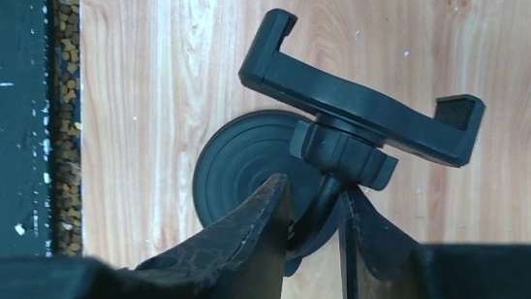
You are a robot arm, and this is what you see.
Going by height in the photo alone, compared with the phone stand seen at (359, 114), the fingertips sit lower.
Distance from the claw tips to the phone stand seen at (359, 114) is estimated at 0.04 meters.
